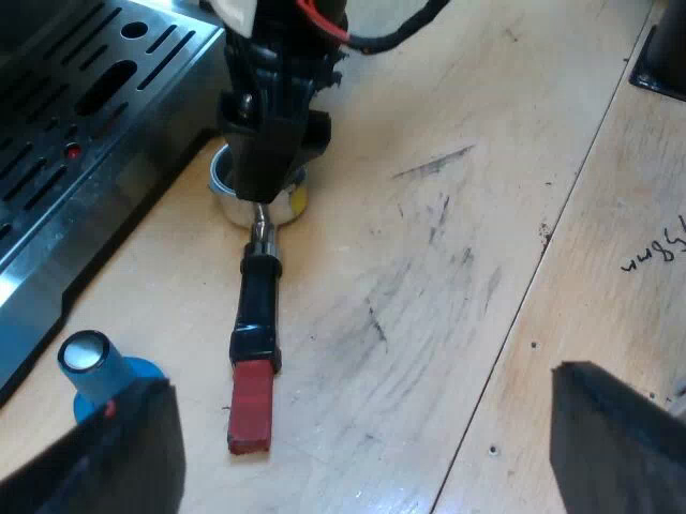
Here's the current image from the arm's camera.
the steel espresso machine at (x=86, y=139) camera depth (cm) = 40
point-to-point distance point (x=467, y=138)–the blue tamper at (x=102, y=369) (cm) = 30
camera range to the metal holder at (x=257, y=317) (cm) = 37
